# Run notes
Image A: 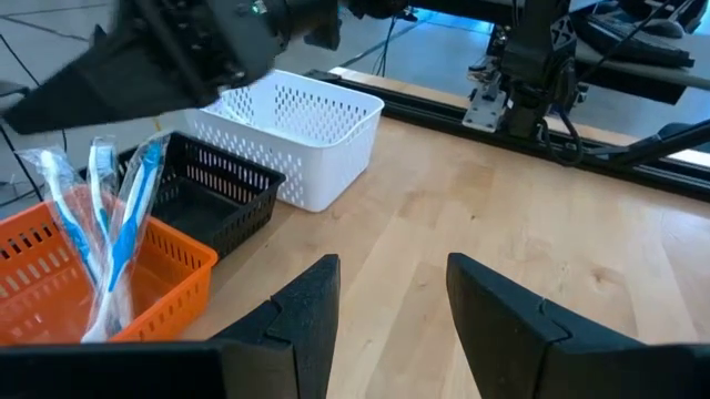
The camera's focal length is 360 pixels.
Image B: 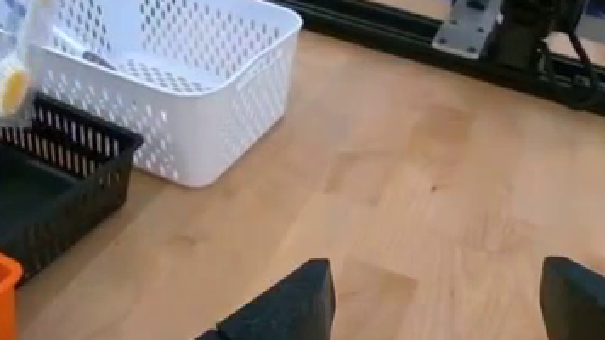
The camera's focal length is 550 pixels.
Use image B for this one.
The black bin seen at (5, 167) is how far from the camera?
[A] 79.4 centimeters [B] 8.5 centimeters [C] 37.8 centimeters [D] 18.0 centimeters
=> [C] 37.8 centimeters
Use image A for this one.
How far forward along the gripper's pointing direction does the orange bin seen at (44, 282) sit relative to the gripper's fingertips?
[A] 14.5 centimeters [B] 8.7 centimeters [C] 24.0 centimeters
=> [A] 14.5 centimeters
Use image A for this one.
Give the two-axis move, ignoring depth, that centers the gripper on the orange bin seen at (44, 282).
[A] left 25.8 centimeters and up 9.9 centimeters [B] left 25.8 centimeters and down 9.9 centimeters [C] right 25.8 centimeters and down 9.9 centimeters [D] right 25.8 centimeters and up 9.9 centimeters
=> [B] left 25.8 centimeters and down 9.9 centimeters
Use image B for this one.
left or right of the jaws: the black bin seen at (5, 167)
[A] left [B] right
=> [A] left
